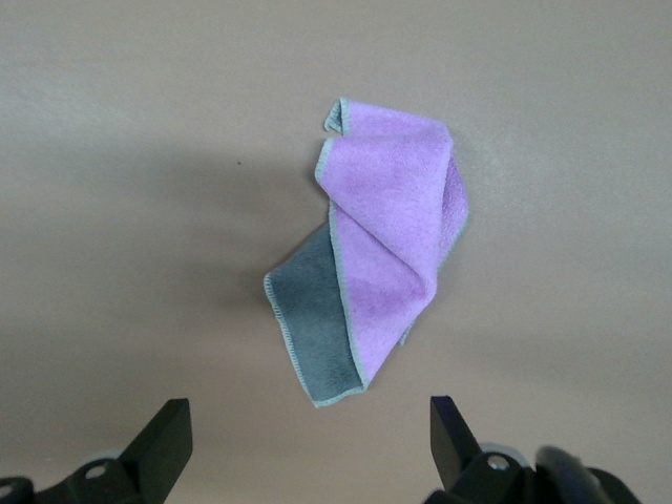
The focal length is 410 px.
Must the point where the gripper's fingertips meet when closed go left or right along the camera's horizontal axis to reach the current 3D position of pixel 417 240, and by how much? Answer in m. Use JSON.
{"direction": "right", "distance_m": 0.064}

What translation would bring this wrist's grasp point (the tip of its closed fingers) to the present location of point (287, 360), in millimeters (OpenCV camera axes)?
(-30, 26, 162)

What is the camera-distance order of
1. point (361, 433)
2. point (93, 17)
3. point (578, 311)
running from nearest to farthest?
point (93, 17) → point (578, 311) → point (361, 433)

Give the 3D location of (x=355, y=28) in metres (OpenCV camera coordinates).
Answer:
(0.012, -0.155, 0.279)

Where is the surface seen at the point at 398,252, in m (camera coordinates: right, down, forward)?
(0.041, -0.001, 0.276)

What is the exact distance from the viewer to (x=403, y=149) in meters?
0.266

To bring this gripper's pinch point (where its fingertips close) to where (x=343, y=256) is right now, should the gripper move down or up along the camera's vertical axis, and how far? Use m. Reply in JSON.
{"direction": "up", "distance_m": 0.057}

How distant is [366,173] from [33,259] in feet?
0.874

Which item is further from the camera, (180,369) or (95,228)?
(180,369)

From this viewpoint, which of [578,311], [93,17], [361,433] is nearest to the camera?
[93,17]

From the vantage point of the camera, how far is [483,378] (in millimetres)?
325

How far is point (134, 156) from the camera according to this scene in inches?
11.71

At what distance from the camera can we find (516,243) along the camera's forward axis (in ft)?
1.000

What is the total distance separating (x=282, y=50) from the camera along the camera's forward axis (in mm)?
282

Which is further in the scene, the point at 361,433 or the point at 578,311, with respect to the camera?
the point at 361,433

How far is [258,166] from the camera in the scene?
11.74 inches

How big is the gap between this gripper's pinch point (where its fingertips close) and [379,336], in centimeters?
14.6

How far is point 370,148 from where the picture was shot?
26.8 centimetres

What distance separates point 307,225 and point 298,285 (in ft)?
0.149

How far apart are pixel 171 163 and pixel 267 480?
272mm

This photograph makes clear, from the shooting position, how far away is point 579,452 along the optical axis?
336 millimetres

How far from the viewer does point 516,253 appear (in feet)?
1.004

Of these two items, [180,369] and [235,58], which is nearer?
[235,58]

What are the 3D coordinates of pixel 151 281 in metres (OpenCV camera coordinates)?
(-0.145, 0.022, 0.315)

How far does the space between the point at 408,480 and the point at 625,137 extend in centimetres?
31.7

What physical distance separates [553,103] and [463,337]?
0.603ft

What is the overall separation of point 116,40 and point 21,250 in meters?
0.175
